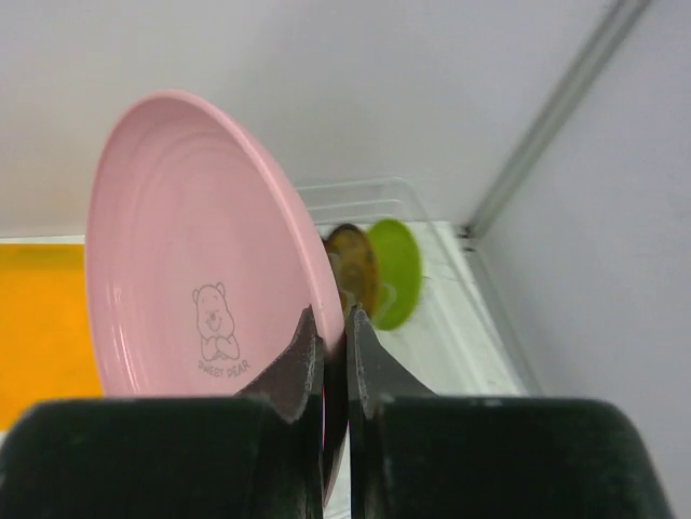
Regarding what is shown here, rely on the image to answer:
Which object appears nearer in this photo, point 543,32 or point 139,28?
point 139,28

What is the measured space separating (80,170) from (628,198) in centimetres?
65.1

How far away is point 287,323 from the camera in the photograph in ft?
0.547

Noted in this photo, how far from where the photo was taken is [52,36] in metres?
0.379

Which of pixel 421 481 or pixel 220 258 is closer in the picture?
pixel 421 481

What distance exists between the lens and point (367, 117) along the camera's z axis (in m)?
0.533

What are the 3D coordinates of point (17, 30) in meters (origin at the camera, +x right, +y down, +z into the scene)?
(-0.287, -0.202, 0.370)

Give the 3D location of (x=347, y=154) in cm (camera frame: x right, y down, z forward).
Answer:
(0.5, -14.6, 58.1)

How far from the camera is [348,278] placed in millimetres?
557

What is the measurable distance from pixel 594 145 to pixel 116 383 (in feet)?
1.869

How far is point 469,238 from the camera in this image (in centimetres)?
76.9

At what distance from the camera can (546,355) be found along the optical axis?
0.627 metres

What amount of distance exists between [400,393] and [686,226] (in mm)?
491

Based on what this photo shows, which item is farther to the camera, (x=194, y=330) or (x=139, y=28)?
(x=139, y=28)

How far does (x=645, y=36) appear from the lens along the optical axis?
452mm

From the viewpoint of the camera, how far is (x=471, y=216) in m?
0.766

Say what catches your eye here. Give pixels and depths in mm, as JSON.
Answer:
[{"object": "pink plate", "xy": [193, 282], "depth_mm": 209}]

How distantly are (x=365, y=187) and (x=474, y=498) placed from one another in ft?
2.070
